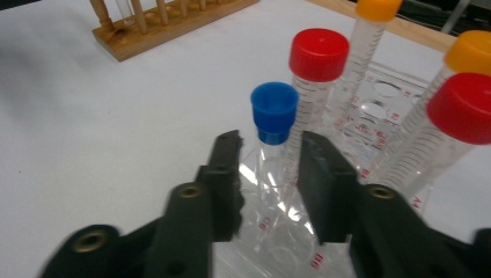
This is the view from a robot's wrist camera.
1. How long does the blue cap near (275, 95) measure from end to end, in cm?
Roughly 1.9 centimetres.
2. Estimate depth: the test tube near (452, 130). I need it in cm.
Roughly 7.3 centimetres.
3. From the blue cap near (275, 95), how far is the test tube near (452, 130), in cm?
Roughly 5.3 centimetres.
4. Pick the nearer of the blue cap near (275, 95) and the wooden peg rack near (177, 16).
The blue cap.
5. Do you know how wide the blue cap near (275, 95) is, in cm?
Roughly 1.1 centimetres.
